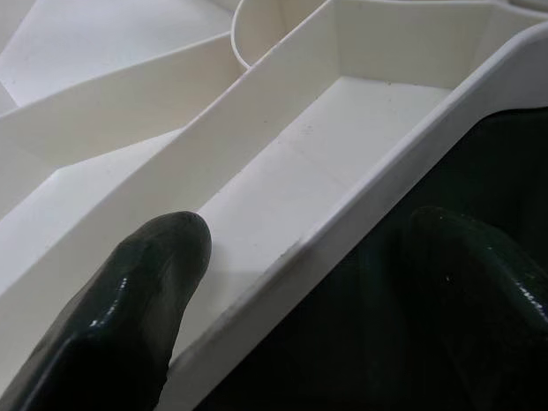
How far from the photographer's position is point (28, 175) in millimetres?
176

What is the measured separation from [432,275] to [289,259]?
3.5 cm

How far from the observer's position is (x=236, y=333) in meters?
0.080

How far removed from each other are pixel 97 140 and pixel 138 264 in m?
0.129

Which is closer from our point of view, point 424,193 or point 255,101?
point 424,193

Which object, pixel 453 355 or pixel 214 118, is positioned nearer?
pixel 453 355

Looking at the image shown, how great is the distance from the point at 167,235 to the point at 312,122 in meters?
0.088

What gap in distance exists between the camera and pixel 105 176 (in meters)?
0.170

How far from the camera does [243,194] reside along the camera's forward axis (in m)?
0.135

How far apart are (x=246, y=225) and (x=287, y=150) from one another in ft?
0.115

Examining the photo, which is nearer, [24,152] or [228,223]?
[228,223]

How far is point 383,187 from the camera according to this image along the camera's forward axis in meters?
0.093

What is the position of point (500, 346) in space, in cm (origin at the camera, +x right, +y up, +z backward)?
(3.8, -2.4, -6.1)

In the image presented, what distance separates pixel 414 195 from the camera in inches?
4.19

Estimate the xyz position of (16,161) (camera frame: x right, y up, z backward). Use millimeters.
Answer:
(-122, 21, -170)

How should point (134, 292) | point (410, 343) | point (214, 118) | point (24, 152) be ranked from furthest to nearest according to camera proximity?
point (24, 152)
point (214, 118)
point (410, 343)
point (134, 292)

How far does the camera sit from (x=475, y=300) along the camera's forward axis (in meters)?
0.068

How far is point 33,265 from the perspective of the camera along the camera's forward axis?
0.108 m

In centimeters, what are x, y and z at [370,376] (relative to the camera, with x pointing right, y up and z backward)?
(2.4, -4.3, -9.0)

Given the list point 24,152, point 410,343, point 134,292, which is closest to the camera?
point 134,292

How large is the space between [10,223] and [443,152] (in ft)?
0.628

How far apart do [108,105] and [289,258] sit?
0.123 meters

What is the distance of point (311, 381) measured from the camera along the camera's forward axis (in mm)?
93
